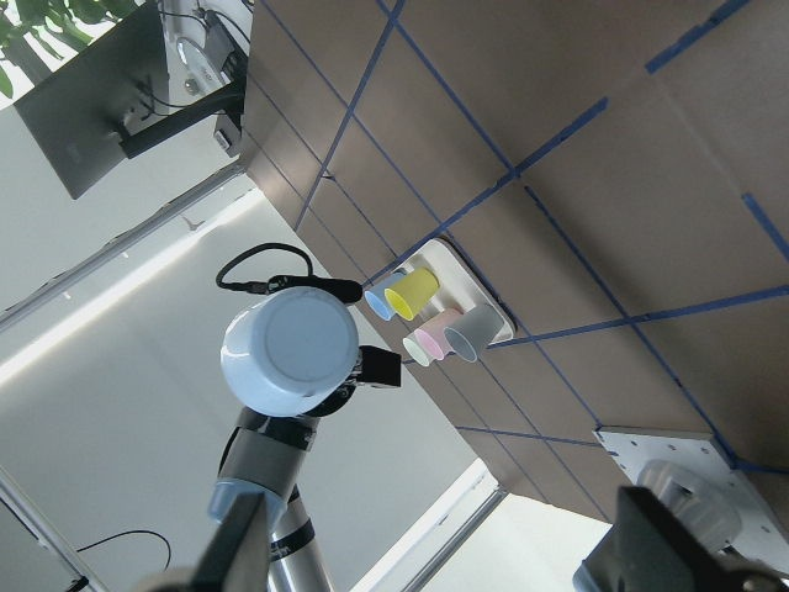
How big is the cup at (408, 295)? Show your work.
True size ≈ 10.0 cm
Opposite edges: (393, 308), (434, 275)
Apparent size = √((434 - 393)² + (308 - 275)²) = 53 px
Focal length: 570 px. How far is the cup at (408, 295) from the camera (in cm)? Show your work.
Distance from the camera = focal length · true size / apparent size = 570 · 10.0 / 53 = 107.5 cm
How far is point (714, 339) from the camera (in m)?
0.635
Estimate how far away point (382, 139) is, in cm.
90.7
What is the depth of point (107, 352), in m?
2.378
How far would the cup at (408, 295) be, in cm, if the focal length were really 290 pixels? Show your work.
Distance from the camera = focal length · true size / apparent size = 290 · 10.0 / 53 = 54.7 cm
